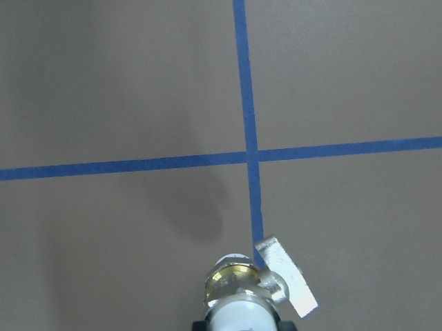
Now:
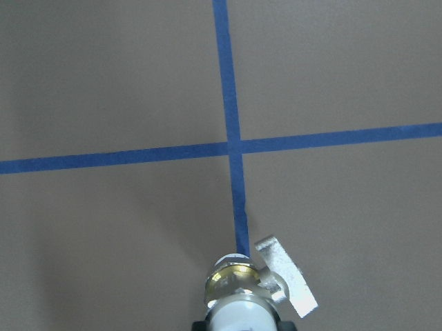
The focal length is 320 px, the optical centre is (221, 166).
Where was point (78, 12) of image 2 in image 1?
[119, 38]
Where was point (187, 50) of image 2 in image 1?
[213, 73]
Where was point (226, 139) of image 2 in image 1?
[245, 149]
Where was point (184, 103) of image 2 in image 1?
[209, 118]
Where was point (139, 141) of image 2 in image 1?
[169, 149]
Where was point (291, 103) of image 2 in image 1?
[300, 119]
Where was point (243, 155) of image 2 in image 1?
[259, 163]
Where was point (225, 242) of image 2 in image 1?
[243, 239]
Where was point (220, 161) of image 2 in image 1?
[240, 167]
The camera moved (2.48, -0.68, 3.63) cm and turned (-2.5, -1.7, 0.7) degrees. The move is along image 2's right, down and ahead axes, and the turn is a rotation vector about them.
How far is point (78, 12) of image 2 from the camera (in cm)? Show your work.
In image 1: (119, 38)
Lens distortion: small
Corrected for the turn = (119, 38) rotated by (2.5, 1.7, -0.7) degrees = (126, 24)
Disparity in x = 126 - 78 = 48 px
Pixels from centre = 126 - 221 = -95 px
Depth = (focal length * move right - pixels from centre * move ahead) / disparity = (320 * 2.48 - (-95) * 3.63) / 48 = (793.6 - (-344.85)) / 48 = 1138.45 / 48 = 23.7 cm
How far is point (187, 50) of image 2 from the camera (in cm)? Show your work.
In image 1: (213, 73)
Lens distortion: small
Corrected for the turn = (213, 73) rotated by (2.5, 1.7, -0.7) degrees = (221, 58)
Disparity in x = 221 - 187 = 34 px
Pixels from centre = 221 - 221 = 0 px
Depth = (focal length * move right - pixels from centre * move ahead) / disparity = (320 * 2.48 - 0 * 3.63) / 34 = (793.6 - 0) / 34 = 793.6 / 34 = 23.3 cm
